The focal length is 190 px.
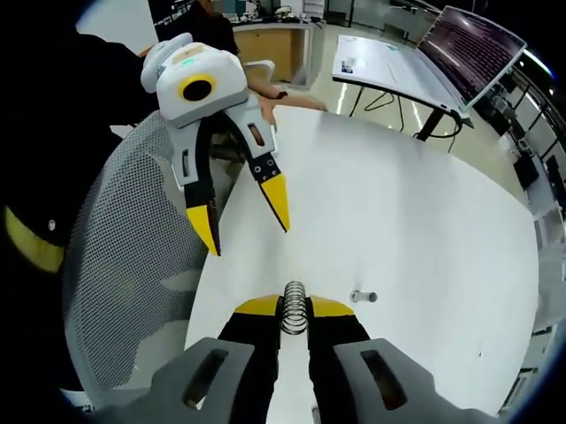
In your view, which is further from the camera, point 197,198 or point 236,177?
point 236,177

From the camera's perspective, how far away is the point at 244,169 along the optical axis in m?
0.310

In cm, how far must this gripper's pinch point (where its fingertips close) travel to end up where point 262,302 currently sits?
3.9

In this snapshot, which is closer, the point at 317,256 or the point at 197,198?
the point at 197,198

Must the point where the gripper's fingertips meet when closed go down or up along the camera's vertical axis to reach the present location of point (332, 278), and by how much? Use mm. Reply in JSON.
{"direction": "down", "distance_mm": 23}

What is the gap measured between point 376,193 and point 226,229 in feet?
0.811

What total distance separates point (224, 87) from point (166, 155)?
0.136 m

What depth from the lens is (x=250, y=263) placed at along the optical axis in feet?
0.814

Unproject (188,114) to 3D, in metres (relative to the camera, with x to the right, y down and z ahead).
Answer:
(-0.084, -0.085, 0.123)

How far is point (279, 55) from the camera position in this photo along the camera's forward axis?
4.537 feet

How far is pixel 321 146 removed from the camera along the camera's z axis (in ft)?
1.082

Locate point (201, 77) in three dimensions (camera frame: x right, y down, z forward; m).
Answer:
(-0.062, -0.097, 0.093)

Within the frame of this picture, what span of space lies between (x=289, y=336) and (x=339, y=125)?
393 millimetres

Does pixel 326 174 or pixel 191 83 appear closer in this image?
pixel 191 83

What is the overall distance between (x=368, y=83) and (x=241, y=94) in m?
0.213

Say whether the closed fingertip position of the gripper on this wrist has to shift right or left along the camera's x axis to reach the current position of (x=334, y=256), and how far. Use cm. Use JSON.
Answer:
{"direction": "right", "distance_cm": 5.8}

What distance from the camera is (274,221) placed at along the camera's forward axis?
0.893 feet

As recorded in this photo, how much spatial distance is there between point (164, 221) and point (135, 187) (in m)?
0.064

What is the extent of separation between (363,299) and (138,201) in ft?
0.967

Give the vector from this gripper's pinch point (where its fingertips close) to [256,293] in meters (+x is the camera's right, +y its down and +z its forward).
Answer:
(-0.049, 0.042, 0.107)

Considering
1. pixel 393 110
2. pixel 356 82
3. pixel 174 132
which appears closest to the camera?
pixel 174 132

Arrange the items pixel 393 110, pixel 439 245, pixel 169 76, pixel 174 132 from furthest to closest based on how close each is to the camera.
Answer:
pixel 393 110 → pixel 439 245 → pixel 174 132 → pixel 169 76

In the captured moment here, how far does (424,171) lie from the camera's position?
0.312 meters

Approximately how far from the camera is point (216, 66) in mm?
93

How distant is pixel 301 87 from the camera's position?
5.737ft

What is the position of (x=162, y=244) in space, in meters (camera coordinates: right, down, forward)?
(-0.177, 0.039, 0.214)

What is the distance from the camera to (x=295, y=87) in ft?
5.739
